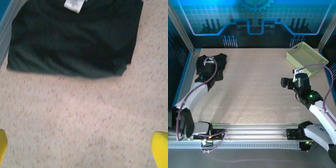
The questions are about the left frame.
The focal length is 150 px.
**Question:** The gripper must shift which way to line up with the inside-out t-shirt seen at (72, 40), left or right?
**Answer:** Left

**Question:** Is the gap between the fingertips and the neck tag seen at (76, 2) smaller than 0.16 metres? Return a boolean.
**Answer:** False

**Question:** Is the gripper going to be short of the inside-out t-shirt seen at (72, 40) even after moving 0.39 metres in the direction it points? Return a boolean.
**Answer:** False

